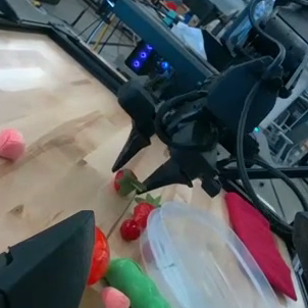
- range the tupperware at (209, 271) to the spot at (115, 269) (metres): 0.185
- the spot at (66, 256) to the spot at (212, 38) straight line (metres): 1.359
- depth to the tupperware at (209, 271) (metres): 0.458
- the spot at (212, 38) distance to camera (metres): 1.325
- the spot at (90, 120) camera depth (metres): 0.609
